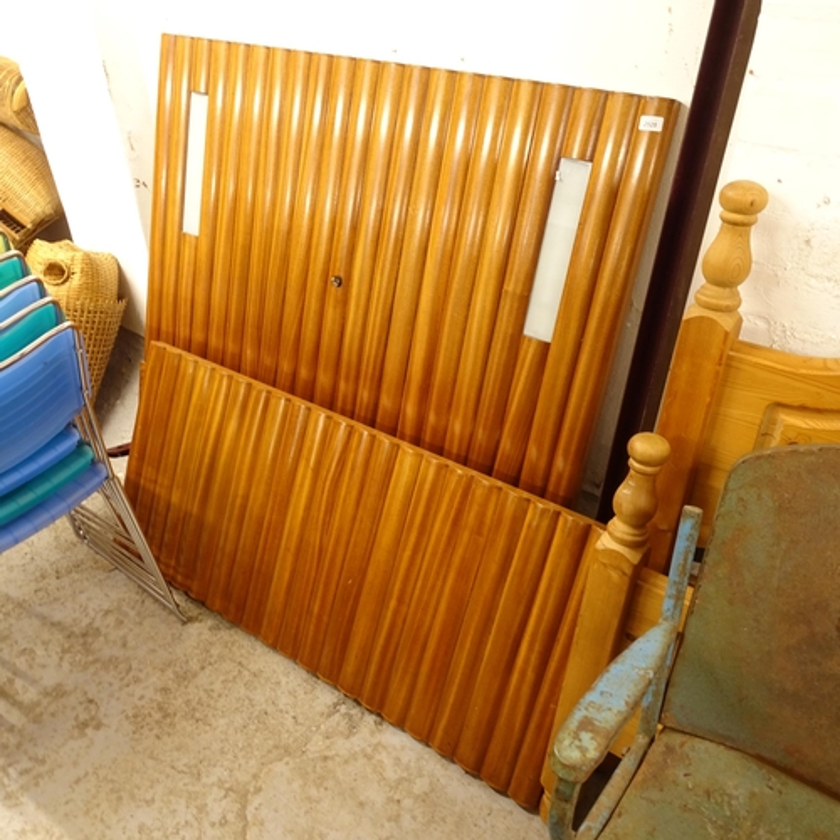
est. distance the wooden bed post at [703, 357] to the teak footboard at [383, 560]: 0.91m
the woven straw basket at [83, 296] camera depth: 3.65m
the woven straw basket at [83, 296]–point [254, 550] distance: 1.04m
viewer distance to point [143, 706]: 2.99m
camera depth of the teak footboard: 2.87m
